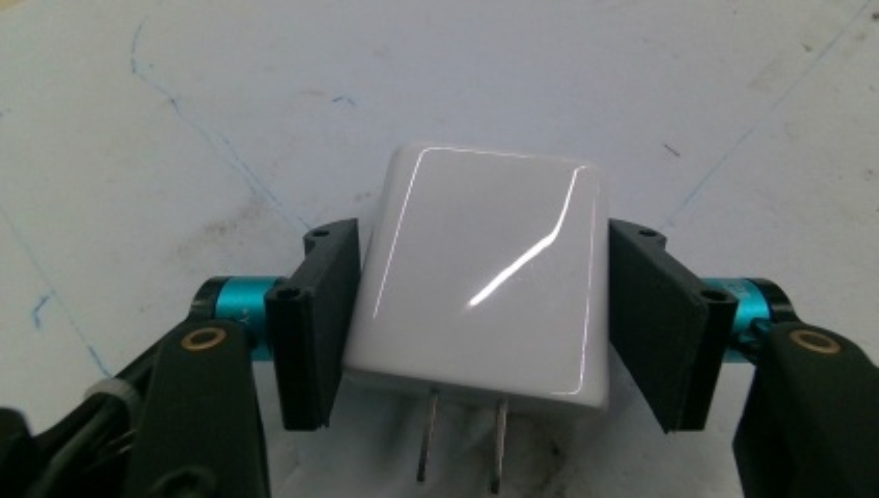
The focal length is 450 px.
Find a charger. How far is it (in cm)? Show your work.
Pixel: (477, 330)
Opposite edges: (354, 305), (606, 333)
Size in the image = √((606 - 354)² + (333 - 305)²) = 254 px
Actual size ≈ 4.3 cm
Distance from the camera = focal length × actual size / size in the image = 450 × 4.3 / 254 = 7.6 cm
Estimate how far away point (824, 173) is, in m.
0.12
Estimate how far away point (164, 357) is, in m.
0.06
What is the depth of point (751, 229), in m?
0.12
